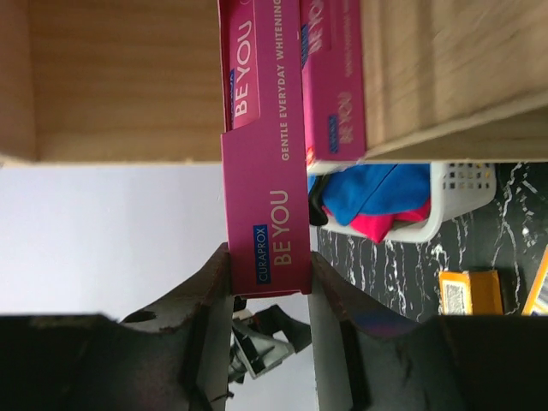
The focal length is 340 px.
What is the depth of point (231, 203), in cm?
12.5
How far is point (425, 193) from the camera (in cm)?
33.5
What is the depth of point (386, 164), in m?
0.353
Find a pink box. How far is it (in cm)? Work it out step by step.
Position in the image: (263, 145)
Edges: (222, 149), (304, 145)
Apparent span = √((304 - 222)² + (149 - 145)²) = 82 px
Actual span ≈ 3.0 cm
Distance from the camera = focal length · actual span / apparent span = 340 · 3.0 / 82 = 12.4 cm
